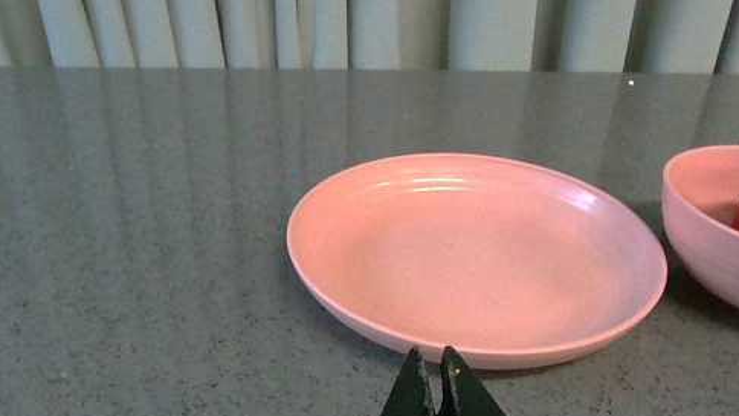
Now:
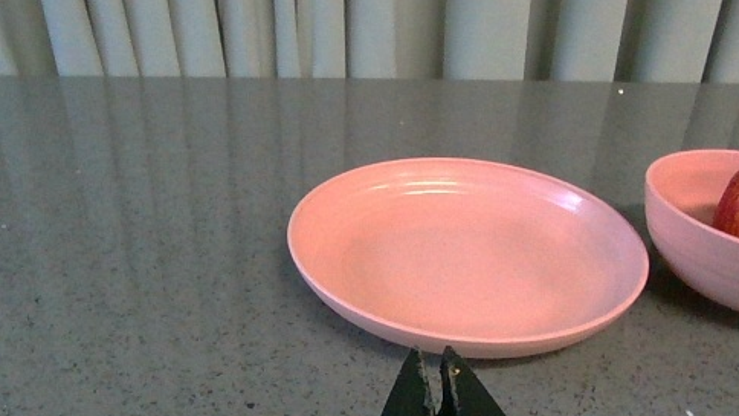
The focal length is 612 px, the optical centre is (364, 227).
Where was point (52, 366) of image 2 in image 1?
[39, 376]
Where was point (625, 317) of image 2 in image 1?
[642, 324]
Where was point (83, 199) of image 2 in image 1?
[75, 196]
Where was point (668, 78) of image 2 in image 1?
[679, 69]
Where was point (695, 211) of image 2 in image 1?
[715, 211]
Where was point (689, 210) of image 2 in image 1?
[708, 210]
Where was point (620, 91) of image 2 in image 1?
[630, 82]
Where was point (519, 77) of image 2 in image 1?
[526, 68]
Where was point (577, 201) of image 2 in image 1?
[591, 199]
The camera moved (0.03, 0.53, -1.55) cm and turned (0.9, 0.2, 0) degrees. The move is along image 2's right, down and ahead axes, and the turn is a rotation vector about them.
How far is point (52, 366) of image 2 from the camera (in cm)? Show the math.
In image 1: (39, 376)
Lens distortion: small
With the camera's turn undone = (39, 376) rotated by (-0.9, -0.2, 0) degrees = (35, 387)
Shift in y = 387 - 366 = 21 px
Pixels from centre = 387 - 227 = 160 px
Depth = (focal length * move down - pixels from centre * move ahead) / shift = (612 * 0.53 - 160 * (-1.55)) / 21 = (324.36 - (-248)) / 21 = 572.36 / 21 = 27.3 cm
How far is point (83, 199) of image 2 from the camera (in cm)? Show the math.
In image 1: (75, 196)
Lens distortion: small
With the camera's turn undone = (75, 196) rotated by (-0.9, -0.2, 0) degrees = (73, 206)
Shift in x = 73 - 83 = -10 px
Pixels from centre = 73 - 364 = -291 px
Depth = (focal length * move right - pixels from centre * move ahead) / shift = (612 * 0.03 - (-291) * (-1.55)) / (-10) = (18.36 - 451.05) / (-10) = -432.69 / (-10) = 43.3 cm
